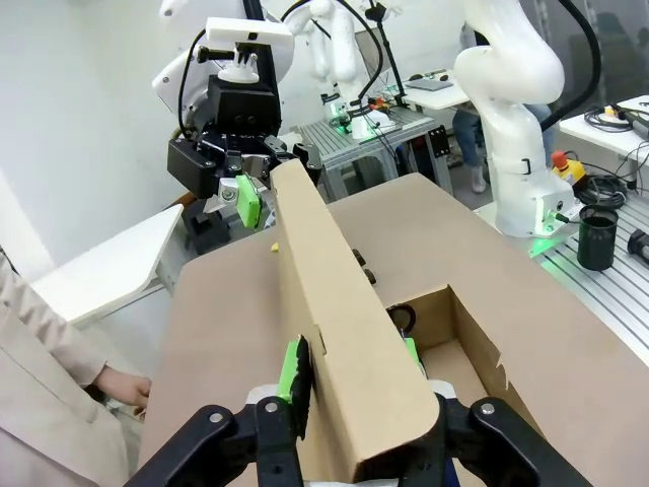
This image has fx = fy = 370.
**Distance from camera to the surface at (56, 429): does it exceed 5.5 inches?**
Yes.

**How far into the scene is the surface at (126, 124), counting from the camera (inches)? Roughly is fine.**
104

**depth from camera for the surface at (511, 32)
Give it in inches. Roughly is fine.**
19

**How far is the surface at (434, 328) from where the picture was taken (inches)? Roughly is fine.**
15

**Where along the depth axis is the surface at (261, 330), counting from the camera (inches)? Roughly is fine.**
21

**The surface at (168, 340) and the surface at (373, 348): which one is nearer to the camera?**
surface at (373, 348)

